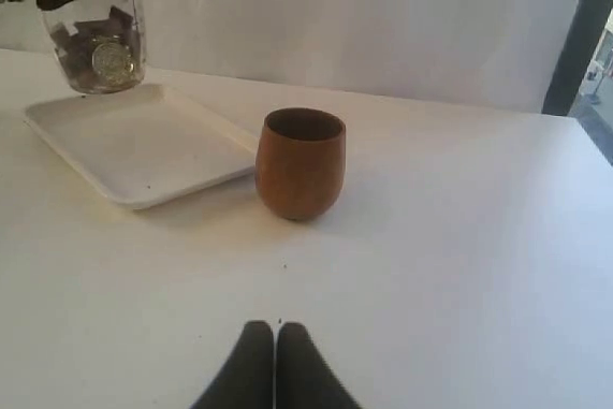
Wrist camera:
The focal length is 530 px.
A gripper closing on the brown wooden cup needs an opening of about 2.8 in.
The depth of the brown wooden cup is 15.6 in.
The distance from the camera to the white tray is 21.0 in.
